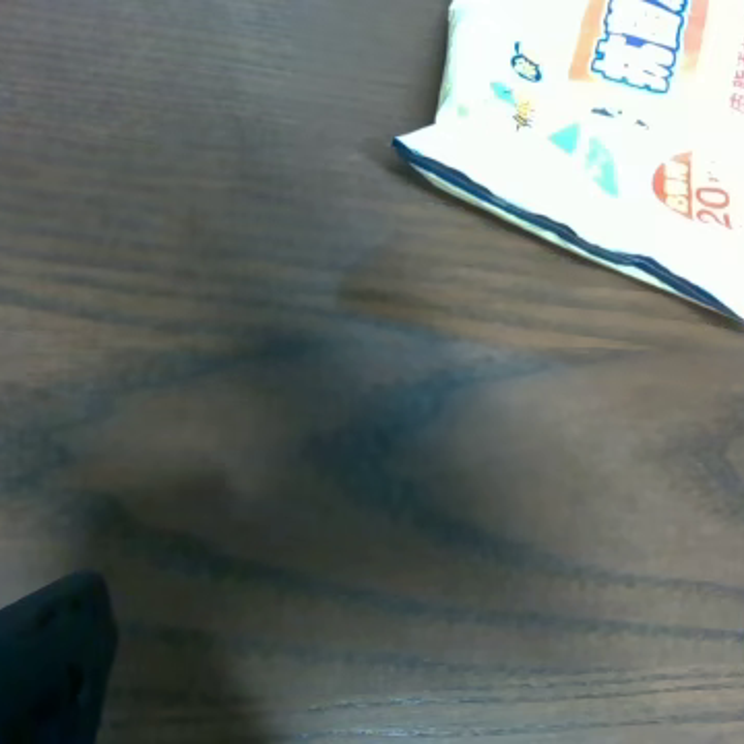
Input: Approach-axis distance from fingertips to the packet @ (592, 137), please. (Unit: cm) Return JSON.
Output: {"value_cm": 14.9}
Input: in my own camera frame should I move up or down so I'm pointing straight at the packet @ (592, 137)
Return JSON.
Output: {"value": "up"}
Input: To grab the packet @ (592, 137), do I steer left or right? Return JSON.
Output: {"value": "right"}
